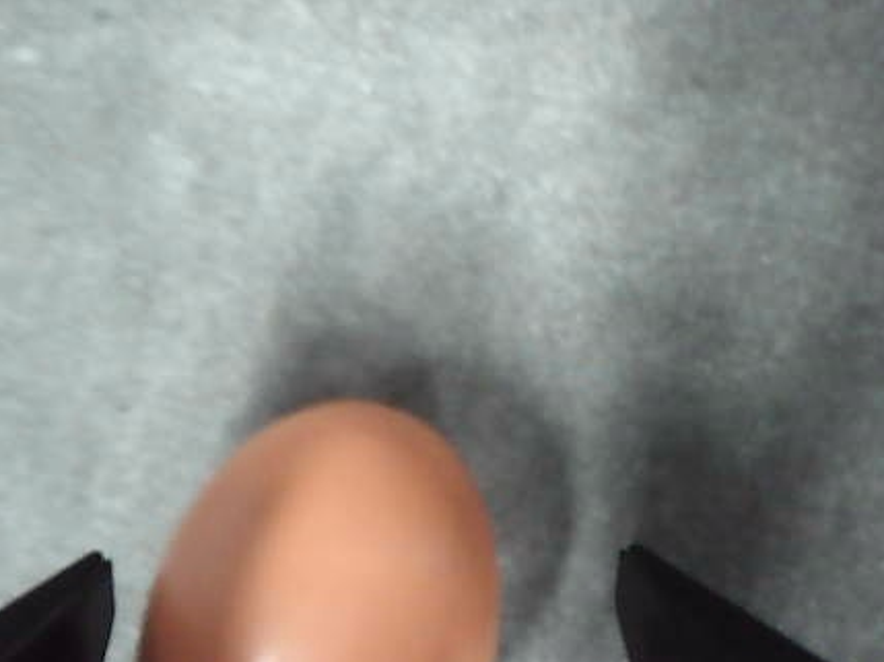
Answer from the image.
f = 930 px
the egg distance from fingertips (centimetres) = 2.3
